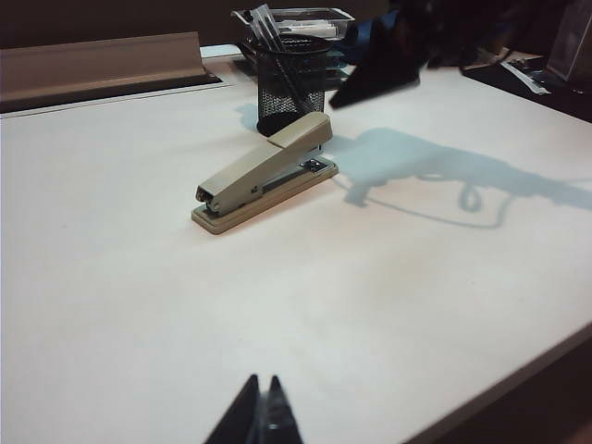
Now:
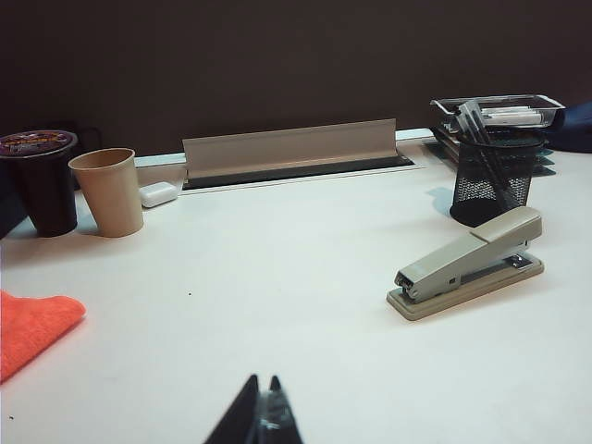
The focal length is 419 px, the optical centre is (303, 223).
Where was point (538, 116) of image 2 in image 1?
[334, 29]
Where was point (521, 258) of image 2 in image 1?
[317, 162]
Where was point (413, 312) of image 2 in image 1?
[218, 225]
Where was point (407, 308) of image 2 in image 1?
[211, 223]
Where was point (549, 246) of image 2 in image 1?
[343, 150]
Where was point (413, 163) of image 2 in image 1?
[220, 80]
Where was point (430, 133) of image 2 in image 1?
[238, 50]
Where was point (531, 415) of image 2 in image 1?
[322, 296]
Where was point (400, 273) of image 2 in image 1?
[200, 188]
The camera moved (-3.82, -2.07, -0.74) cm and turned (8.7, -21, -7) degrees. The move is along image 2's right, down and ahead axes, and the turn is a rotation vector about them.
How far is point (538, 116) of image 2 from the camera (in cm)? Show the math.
In image 1: (334, 29)
Lens distortion: small
Corrected for the turn = (334, 29) rotated by (-8.7, 21, 7) degrees = (515, 101)
Shift in x = 515 - 538 = -23 px
Pixels from centre = 515 - 303 = 212 px
Depth = (focal length · move right - pixels from centre · move ahead) / shift = (419 · (-3.82) - 212 · (-0.74)) / (-23) = (-1600.58 - (-156.88)) / (-23) = -1443.7 / (-23) = 62.8 cm
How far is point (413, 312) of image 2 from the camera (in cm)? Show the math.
In image 1: (218, 225)
Lens distortion: small
Corrected for the turn = (218, 225) rotated by (-8.7, 21, 7) degrees = (370, 289)
Shift in x = 370 - 413 = -43 px
Pixels from centre = 370 - 303 = 67 px
Depth = (focal length · move right - pixels from centre · move ahead) / shift = (419 · (-3.82) - 67 · (-0.74)) / (-43) = (-1600.58 - (-49.58)) / (-43) = -1551 / (-43) = 36.1 cm
